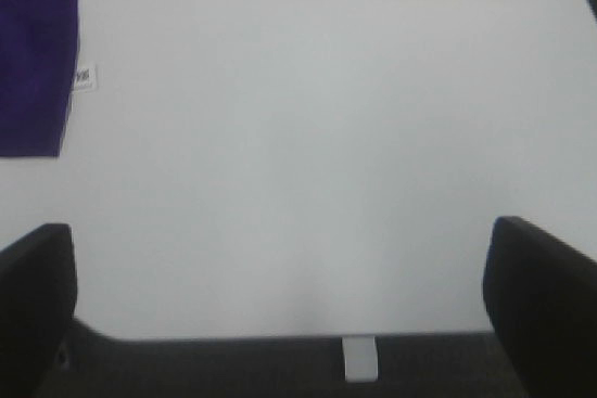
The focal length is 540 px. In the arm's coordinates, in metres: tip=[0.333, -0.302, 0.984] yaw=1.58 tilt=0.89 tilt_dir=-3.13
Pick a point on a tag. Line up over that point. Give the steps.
Tag: pixel (84, 78)
Spot straight below the gripper: (266, 371)
Gap right in the picture ≈ -0.144 m
Gap up in the picture ≈ 0.208 m
Picture right, in the arm's axes = (cos(yaw), sin(yaw)) = (cos(1.58), sin(1.58)) = (-0.009, 1.000)
Picture up, in the arm's axes = (-sin(yaw), cos(yaw)) = (-1.000, -0.009)
Move = gap right · picture right + gap up · picture up = -0.144 · (-0.009, 1.000) + 0.208 · (-1.000, -0.009) = (-0.207, -0.146) m
New position = tip + move = (0.333, -0.302) + (-0.207, -0.146) = (0.126, -0.448) m
Distance to move = √((-0.207)² + (-0.146)²) = 0.253 m
Lined up before the move (within 0.02 m)? 0.253 ≥ 0.02, so no
